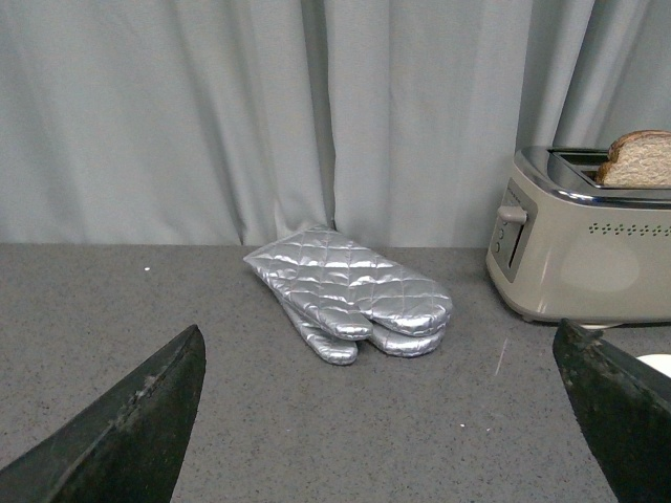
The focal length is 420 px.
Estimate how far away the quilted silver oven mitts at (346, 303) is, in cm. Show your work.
Actual size ~ 27.9 cm
Endpoints: (248, 254), (435, 348)
Size in the image = sqrt((435 - 248)**2 + (348 - 254)**2) = 209 px
Depth = focal length * actual size / size in the image = 420 * 27.9 / 209 = 56.1 cm
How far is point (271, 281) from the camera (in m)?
0.548
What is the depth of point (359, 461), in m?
0.373
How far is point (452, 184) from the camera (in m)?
0.631
